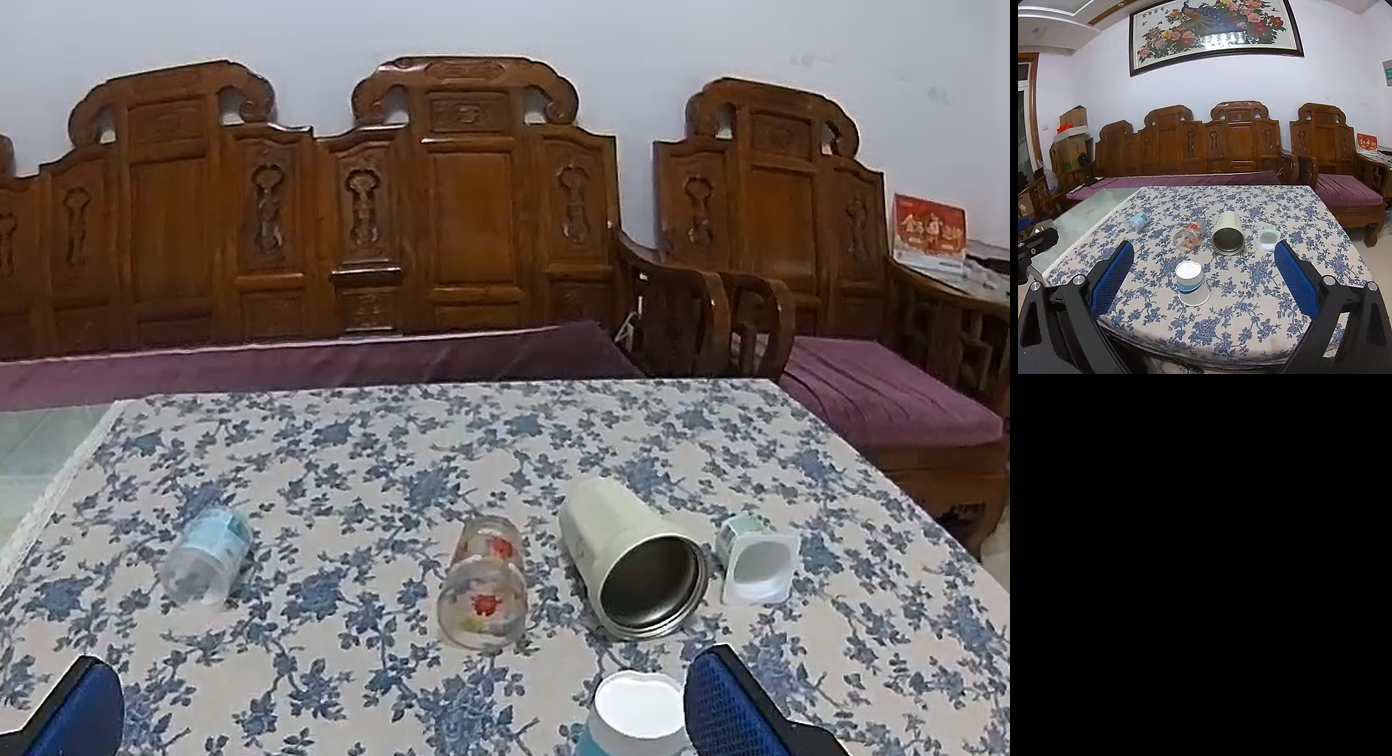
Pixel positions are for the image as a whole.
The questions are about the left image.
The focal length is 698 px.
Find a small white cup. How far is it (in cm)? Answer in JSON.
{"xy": [755, 561], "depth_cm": 51.2}
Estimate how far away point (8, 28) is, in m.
1.32
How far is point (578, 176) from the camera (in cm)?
149.2
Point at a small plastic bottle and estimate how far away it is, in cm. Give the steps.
Position in the image: (207, 555)
Edges: (178, 540), (240, 576)
Size in pixels = sqrt((240 - 178)^2 + (576 - 540)^2) = 72 px
Real size: about 5.8 cm
Distance = focal length * real size / size in pixels = 698 * 5.8 / 72 = 56.2 cm
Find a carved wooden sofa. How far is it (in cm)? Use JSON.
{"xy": [341, 237], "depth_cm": 152.4}
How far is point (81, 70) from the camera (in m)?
1.40
